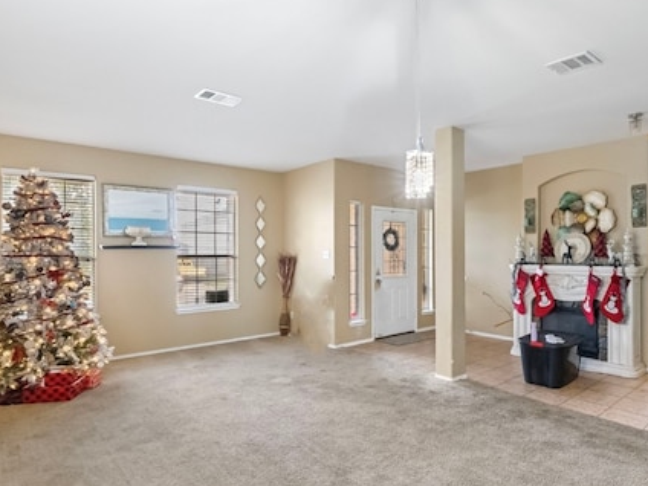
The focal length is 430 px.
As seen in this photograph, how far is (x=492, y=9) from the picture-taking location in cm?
227

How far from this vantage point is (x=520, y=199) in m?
6.07

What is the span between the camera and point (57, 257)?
463 centimetres

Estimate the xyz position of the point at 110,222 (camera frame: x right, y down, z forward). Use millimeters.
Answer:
(-2580, -246, 5816)

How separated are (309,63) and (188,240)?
3975 mm

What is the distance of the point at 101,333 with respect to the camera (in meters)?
4.72

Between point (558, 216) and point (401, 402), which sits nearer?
point (401, 402)

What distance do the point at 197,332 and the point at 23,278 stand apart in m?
2.33

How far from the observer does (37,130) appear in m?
5.09

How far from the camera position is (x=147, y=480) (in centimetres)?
271

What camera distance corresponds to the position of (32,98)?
408 cm

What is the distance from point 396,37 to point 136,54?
1.73 metres

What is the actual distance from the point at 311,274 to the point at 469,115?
3.39 metres

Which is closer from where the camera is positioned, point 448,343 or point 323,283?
point 448,343

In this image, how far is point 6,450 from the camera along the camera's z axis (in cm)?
328

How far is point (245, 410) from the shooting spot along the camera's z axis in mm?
3769

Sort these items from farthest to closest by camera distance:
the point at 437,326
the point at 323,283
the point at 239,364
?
the point at 323,283, the point at 239,364, the point at 437,326

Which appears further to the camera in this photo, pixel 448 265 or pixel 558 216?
pixel 558 216

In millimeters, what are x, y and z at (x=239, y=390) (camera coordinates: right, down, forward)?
(-786, 1430, 4302)

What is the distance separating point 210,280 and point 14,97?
10.6 ft

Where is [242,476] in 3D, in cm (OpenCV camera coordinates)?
(-47, 141, 267)

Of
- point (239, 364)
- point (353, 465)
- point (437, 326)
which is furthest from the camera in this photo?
point (239, 364)

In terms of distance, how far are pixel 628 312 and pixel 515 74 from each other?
300cm
